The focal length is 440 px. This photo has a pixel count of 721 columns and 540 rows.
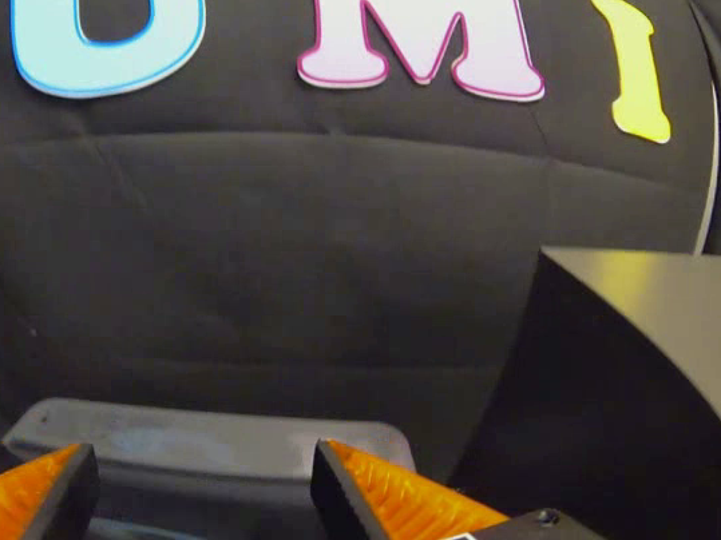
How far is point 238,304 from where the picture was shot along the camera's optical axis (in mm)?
596

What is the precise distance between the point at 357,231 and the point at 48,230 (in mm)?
438

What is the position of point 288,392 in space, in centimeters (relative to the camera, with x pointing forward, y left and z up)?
(67.0, 10.7, -22.3)

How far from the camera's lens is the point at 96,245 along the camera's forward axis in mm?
527

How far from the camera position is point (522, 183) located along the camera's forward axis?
59.8 centimetres

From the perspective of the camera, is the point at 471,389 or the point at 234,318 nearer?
the point at 234,318

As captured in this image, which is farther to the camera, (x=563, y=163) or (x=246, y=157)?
(x=563, y=163)

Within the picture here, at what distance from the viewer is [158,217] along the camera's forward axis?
528 mm

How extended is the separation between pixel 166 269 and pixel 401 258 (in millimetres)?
327

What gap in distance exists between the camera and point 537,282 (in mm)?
262

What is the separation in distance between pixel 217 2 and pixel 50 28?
0.234 m

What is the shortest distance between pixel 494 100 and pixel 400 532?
1.945 ft

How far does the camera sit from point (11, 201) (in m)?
0.474

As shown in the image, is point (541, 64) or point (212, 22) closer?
point (212, 22)

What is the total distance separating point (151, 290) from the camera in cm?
56.7

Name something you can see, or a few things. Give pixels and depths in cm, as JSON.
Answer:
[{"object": "booth wall", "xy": [210, 235], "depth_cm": 55.2}]

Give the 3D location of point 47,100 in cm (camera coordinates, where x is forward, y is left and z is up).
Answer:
(43.4, 39.2, 27.3)

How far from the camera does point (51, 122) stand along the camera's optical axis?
17.59 inches
